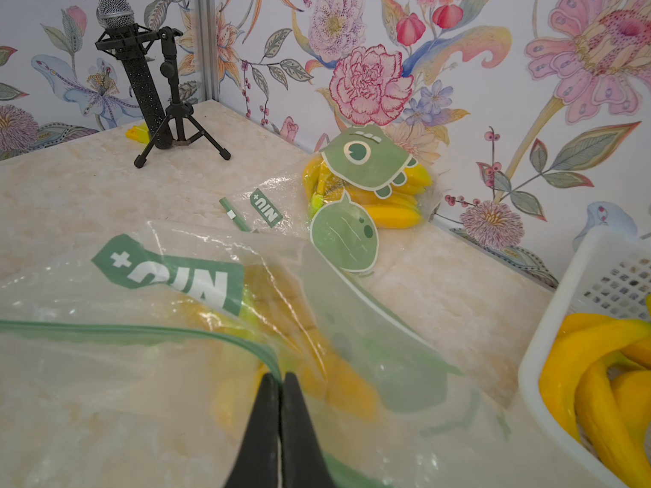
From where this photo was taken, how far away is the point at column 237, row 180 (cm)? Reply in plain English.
Along the camera's viewing axis, the point at column 237, row 180 is 52.3 centimetres out.
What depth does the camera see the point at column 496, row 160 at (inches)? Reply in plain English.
Along the camera's viewing axis, the point at column 496, row 160 is 19.0 inches out.
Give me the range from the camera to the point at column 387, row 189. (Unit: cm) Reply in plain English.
The camera is separated from the point at column 387, row 189 by 47.8 centimetres.
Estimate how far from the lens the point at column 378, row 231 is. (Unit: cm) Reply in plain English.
The distance between the lens and the point at column 378, row 231 is 50.7 centimetres.
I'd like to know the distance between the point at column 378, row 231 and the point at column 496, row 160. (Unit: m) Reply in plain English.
In the real scene, the point at column 378, row 231 and the point at column 496, row 160 are separated by 0.203 metres, point to point.
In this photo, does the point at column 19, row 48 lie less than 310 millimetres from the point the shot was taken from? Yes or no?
No.
